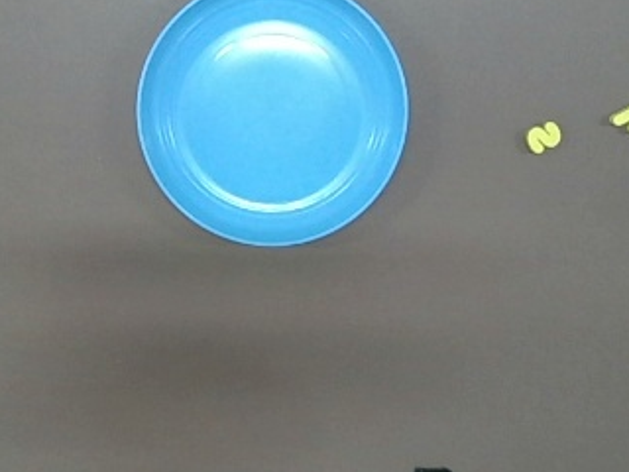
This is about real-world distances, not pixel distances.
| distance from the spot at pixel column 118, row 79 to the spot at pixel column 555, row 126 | 0.333 m |
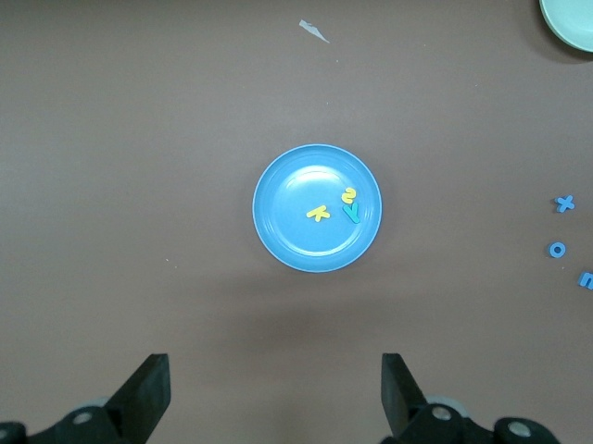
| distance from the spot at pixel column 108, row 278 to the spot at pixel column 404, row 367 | 0.578 m |
